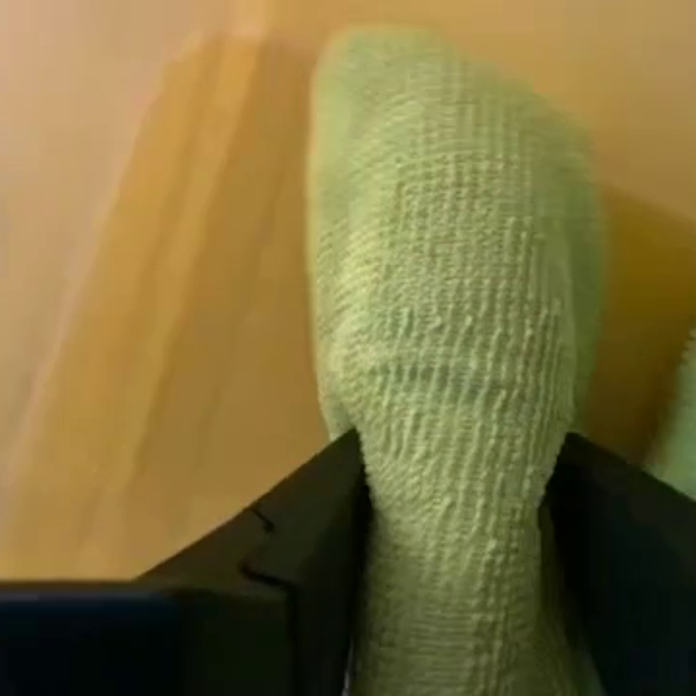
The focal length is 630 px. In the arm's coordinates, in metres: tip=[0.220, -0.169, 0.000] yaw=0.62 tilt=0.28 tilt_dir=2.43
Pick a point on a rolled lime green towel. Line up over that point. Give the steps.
Rolled lime green towel: pixel (449, 252)
Spot straight below the gripper: (473, 463)
Gap right in the picture ≈ -0.004 m
Gap up in the picture ≈ 0.035 m
Picture right, in the arm's axes = (cos(yaw), sin(yaw)) = (cos(0.62), sin(0.62)) = (0.814, 0.581)
Picture up, in the arm's axes = (-sin(yaw), cos(yaw)) = (-0.581, 0.814)
Move = gap right × picture right + gap up × picture up = -0.004 × (0.814, 0.581) + 0.035 × (-0.581, 0.814) = (-0.024, 0.026) m
New position = tip + move = (0.220, -0.169) + (-0.024, 0.026) = (0.196, -0.143) m
Distance to move = √((-0.024)² + 0.026²) = 0.035 m
Lined up before moving (within 0.02 m)? 0.035 ≥ 0.02, so no
